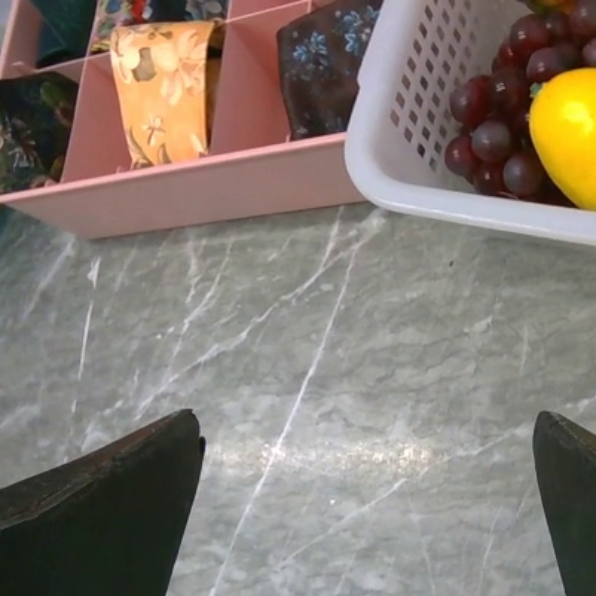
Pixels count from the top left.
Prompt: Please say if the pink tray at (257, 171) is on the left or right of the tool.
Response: left

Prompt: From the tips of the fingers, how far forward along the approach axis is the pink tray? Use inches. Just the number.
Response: 8.7

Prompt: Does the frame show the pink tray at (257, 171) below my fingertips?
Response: no

